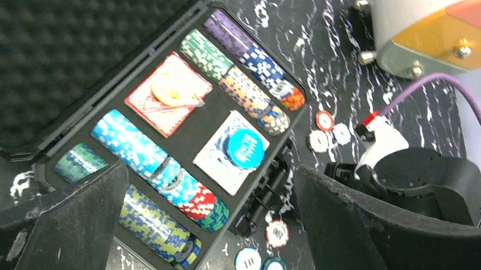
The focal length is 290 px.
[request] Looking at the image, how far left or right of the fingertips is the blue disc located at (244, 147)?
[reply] 4.0 cm to the right, more or less.
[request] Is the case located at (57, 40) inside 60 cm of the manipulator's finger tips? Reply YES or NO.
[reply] YES
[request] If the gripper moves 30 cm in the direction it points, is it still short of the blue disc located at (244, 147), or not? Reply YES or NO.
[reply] NO
